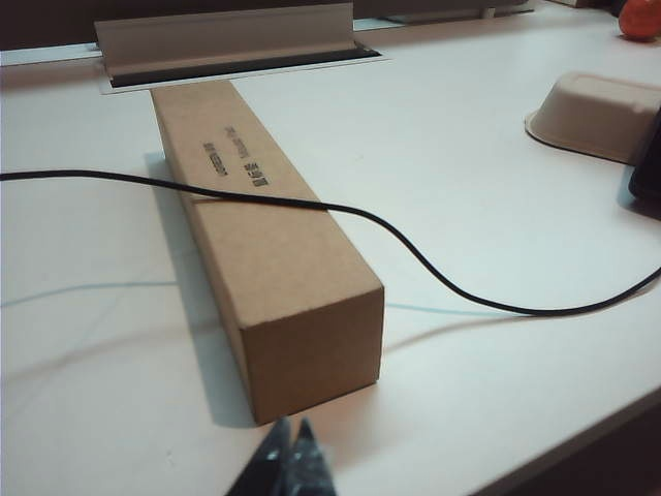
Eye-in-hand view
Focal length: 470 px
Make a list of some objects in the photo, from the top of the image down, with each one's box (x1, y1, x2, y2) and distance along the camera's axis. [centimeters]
1. beige plastic container: [525, 72, 661, 164]; 45.5 cm
2. brown cardboard box: [152, 81, 383, 424]; 19.4 cm

